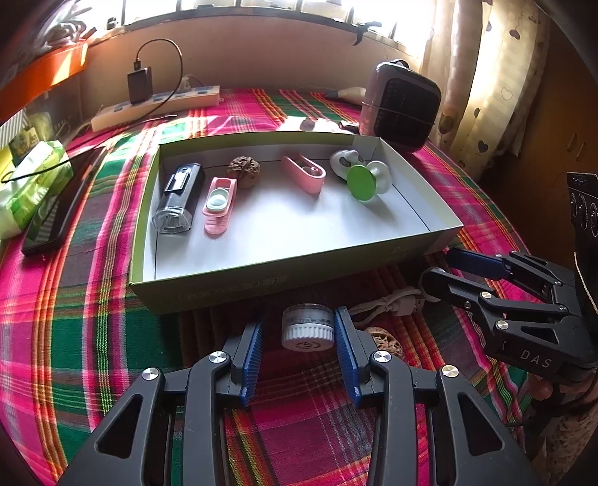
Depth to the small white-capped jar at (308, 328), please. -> Roughly 10.6 centimeters
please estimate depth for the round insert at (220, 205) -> Roughly 14.2 centimeters
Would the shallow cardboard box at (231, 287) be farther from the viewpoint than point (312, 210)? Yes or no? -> No
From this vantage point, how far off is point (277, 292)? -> Roughly 13.3 centimeters
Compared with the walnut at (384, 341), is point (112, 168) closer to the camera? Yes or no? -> No
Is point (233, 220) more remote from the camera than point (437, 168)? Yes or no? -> No
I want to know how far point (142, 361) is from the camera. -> Roughly 9.7 centimeters
